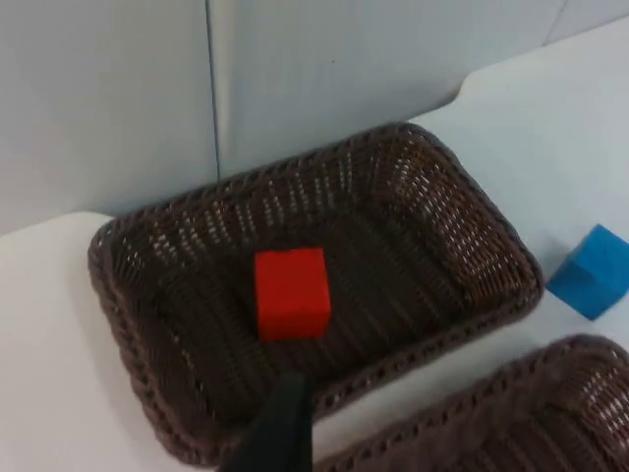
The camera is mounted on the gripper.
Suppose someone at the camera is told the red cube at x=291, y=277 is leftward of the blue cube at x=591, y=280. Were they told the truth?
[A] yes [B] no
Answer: [A]
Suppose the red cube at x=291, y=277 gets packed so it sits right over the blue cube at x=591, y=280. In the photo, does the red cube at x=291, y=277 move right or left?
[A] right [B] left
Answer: [A]
